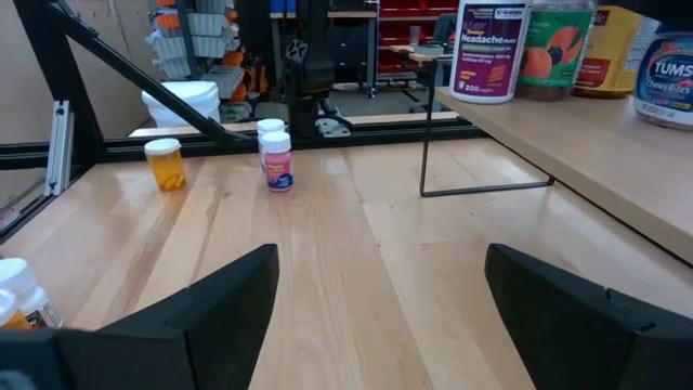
jaw tip to the blue-capped bottle near <663, 99> distance (inches) = 12.2
fingertip plane to the pink medicine bottle near <275, 141> (inches) = 14.4
the pink medicine bottle near <275, 141> sideways correction (inches; positive means right) = -4.2
